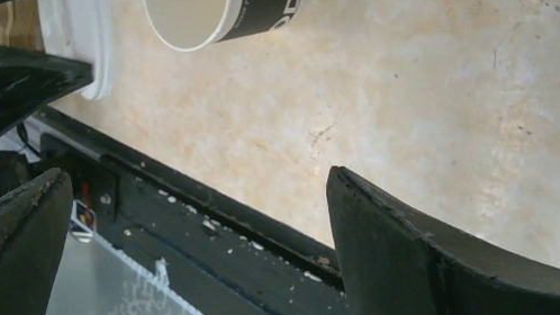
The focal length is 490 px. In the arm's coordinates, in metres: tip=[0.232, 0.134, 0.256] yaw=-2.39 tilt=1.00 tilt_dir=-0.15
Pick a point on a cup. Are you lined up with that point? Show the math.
Cup: pixel (245, 3)
Where the gripper would land if lowered straight down: (458, 101)
Gap right in the image ~ -0.113 m
Gap up in the image ~ 0.064 m
Image right, in the arm's axes = (cos(yaw), sin(yaw)) = (cos(-2.39), sin(-2.39)) = (-0.731, -0.683)
Image up, in the arm's axes = (-sin(yaw), cos(yaw)) = (0.683, -0.731)
Move = gap right * image right + gap up * image up = -0.113 * (-0.731, -0.683) + 0.064 * (0.683, -0.731) = (0.126, 0.030) m
Target = tip + move = (0.232, 0.134) + (0.126, 0.030) = (0.358, 0.164) m
Length of the move = sqrt(0.126**2 + 0.030**2) = 0.130 m
Lined up (within 0.02 m)? 0.130 >= 0.02, so no
